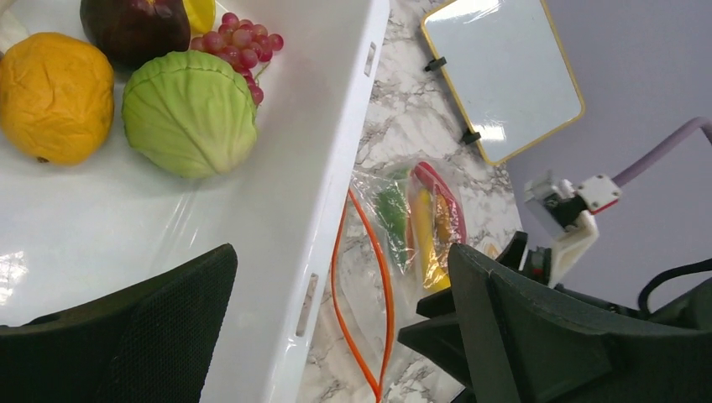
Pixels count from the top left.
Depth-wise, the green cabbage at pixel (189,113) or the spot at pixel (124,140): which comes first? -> green cabbage at pixel (189,113)
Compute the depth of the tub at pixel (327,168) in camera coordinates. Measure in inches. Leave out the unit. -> 10.0
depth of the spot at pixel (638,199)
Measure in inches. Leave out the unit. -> 26.4
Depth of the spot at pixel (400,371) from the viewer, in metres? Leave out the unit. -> 0.463
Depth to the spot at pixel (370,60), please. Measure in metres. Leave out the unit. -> 0.308
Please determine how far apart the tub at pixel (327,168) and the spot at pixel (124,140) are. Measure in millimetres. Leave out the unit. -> 177
